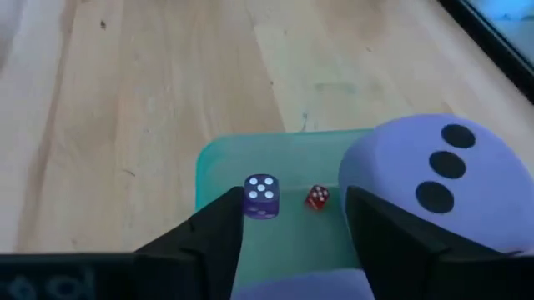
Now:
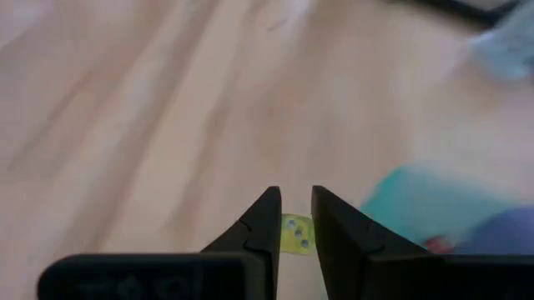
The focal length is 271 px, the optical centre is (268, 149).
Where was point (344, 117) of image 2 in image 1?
[186, 123]
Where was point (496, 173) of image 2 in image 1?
[364, 116]
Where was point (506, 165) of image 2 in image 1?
[373, 102]
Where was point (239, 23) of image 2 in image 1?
[37, 60]
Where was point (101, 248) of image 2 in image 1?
out of view
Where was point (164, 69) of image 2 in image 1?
out of view
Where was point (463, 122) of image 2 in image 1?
[323, 74]
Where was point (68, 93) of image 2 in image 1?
out of view
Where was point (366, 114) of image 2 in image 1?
[212, 109]
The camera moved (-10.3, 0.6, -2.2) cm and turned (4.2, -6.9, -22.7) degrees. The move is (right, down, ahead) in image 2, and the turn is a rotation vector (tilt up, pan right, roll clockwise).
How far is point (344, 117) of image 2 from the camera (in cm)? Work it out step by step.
Same point in image 1: (186, 123)
Lens distortion: small
Without the rotation = (186, 123) rotated by (-4.2, 6.9, 22.7) degrees = (232, 121)
Disparity in x = 232 - 344 = -112 px
Pixels from centre = 232 - 268 = -36 px
Depth = (focal length · move right - pixels from centre · move ahead) / disparity = (271 · (-10.3) - (-36) · (-2.2)) / (-112) = (-2791.3 - 79.2) / (-112) = -2870.5 / (-112) = 25.6 cm
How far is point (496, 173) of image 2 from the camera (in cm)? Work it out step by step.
Same point in image 1: (364, 116)
Lens distortion: small
Without the rotation = (364, 116) rotated by (-4.2, 6.9, 22.7) degrees = (403, 182)
Disparity in x = 403 - 496 = -93 px
Pixels from centre = 403 - 268 = 135 px
Depth = (focal length · move right - pixels from centre · move ahead) / disparity = (271 · (-10.3) - 135 · (-2.2)) / (-93) = (-2791.3 - (-297)) / (-93) = -2494.3 / (-93) = 26.8 cm
